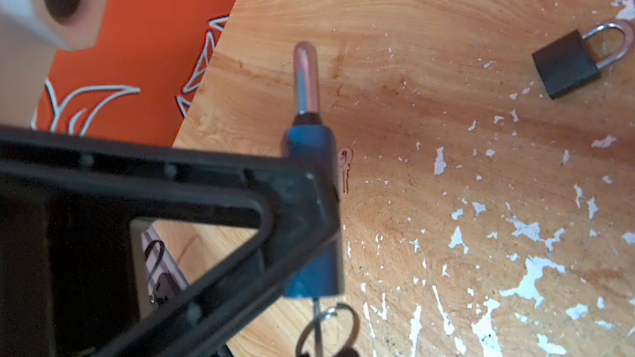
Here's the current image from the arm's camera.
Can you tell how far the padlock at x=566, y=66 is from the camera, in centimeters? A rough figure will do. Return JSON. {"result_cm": 24}
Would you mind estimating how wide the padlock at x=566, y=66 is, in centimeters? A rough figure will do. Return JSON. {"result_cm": 3}
